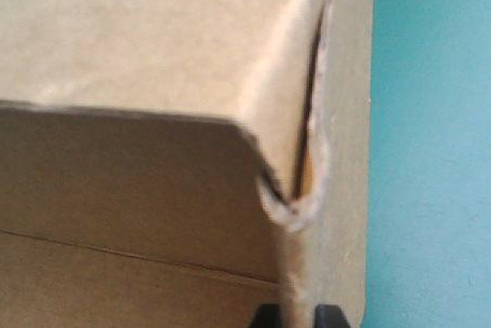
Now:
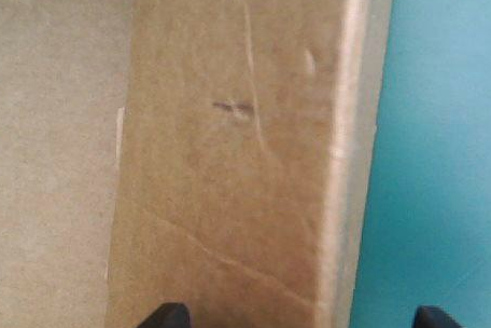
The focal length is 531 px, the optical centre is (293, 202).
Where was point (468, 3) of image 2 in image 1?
[470, 105]
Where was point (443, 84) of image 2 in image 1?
[458, 138]
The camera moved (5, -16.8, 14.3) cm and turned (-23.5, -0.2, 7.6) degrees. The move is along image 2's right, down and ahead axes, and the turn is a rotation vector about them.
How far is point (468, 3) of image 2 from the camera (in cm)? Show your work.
In image 1: (470, 105)
Lens distortion: small
Without the rotation = (470, 105) rotated by (23.5, 0.2, -7.6) degrees = (473, -184)
Parallax in y = -184 − 3 = -187 px
Pixels from centre = -184 − 202 = -386 px
Depth = (focal length × move down − pixels from centre × move ahead) / parallax = (531 × (-16.8) − (-386) × 14.3) / (-187) = (-8920.8 − (-5519.8)) / (-187) = -3401 / (-187) = 18.2 cm
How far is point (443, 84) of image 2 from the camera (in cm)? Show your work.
In image 1: (458, 138)
Lens distortion: small
Without the rotation = (458, 138) rotated by (23.5, 0.2, -7.6) degrees = (459, -136)
Parallax in y = -136 − 84 = -220 px
Pixels from centre = -136 − 202 = -338 px
Depth = (focal length × move down − pixels from centre × move ahead) / parallax = (531 × (-16.8) − (-338) × 14.3) / (-220) = (-8920.8 − (-4833.4)) / (-220) = -4087.4 / (-220) = 18.6 cm
